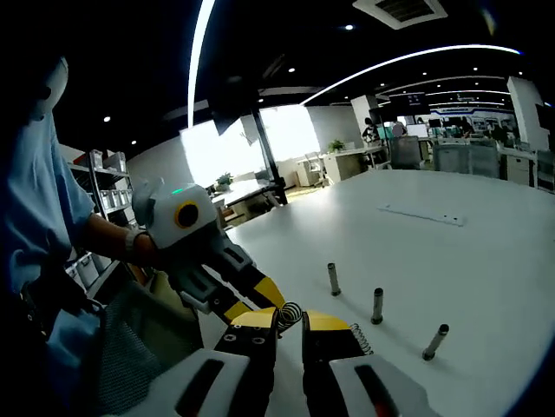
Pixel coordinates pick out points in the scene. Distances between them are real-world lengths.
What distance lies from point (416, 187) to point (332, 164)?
3432 millimetres

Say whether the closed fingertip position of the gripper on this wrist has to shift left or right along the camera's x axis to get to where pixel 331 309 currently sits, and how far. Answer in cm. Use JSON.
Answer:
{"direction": "right", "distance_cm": 6.7}

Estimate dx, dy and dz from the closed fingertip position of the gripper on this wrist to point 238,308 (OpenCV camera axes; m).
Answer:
(-0.043, 0.012, 0.014)

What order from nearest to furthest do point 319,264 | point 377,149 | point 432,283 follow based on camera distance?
1. point 432,283
2. point 319,264
3. point 377,149

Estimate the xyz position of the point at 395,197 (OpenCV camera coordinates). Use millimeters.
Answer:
(396, -85, 580)

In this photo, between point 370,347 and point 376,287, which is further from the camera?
point 376,287

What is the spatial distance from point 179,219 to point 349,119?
6336 millimetres

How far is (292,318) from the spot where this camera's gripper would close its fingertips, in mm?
22

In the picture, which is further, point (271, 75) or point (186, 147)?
point (186, 147)

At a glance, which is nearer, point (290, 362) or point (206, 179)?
point (290, 362)

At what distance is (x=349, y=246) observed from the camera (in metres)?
0.40

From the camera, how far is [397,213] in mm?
469

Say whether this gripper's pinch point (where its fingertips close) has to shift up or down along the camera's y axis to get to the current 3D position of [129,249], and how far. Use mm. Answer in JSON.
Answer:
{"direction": "up", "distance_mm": 21}

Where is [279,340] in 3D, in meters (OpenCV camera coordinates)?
(-0.009, 0.170, 0.224)

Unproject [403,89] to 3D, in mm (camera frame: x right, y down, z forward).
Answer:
(3353, -3730, 3404)

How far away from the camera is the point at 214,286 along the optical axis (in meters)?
0.15

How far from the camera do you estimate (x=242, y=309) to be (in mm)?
139

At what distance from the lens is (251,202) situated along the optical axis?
3.21m

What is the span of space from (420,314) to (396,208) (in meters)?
0.39

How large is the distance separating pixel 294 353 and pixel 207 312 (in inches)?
5.37

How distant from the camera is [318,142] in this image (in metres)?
5.00

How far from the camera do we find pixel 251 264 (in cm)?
17.7

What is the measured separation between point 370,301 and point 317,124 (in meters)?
5.52

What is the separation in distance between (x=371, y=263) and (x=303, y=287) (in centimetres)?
14.0

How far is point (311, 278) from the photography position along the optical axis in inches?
13.38

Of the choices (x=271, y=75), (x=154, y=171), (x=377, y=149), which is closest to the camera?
(x=271, y=75)

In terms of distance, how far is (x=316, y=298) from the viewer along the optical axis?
11.34 inches
